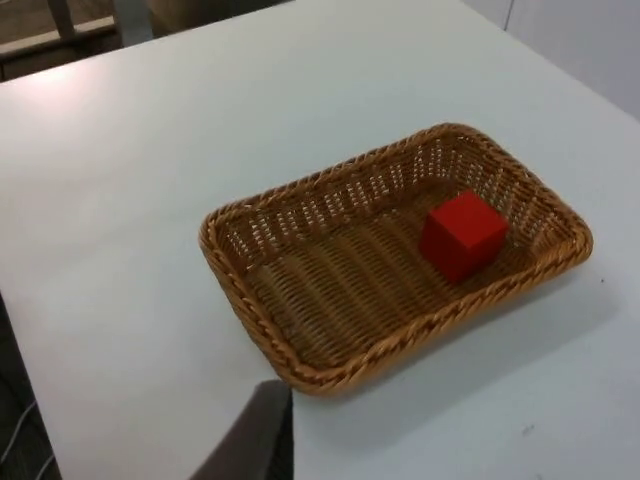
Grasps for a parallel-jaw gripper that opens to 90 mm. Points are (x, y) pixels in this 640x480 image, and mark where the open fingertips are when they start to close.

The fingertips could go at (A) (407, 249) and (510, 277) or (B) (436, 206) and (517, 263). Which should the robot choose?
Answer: B

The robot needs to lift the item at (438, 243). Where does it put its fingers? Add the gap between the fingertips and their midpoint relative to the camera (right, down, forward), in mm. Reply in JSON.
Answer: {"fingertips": [[412, 242], [509, 240]], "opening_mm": 85, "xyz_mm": [124, -14, 534]}

